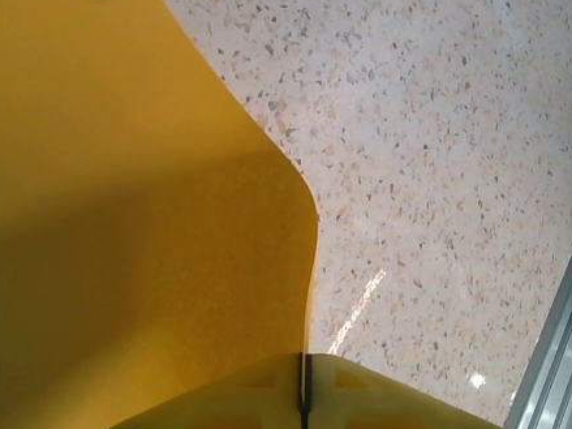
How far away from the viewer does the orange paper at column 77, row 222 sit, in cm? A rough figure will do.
12cm or so.
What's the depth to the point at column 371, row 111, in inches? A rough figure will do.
7in from the camera.
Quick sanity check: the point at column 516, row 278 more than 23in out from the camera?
no
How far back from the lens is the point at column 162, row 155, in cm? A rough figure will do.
It's 13cm away.
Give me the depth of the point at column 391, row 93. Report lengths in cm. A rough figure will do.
Approximately 18cm.
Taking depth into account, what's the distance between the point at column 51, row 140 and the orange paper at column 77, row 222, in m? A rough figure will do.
Straight line: 0.02m.
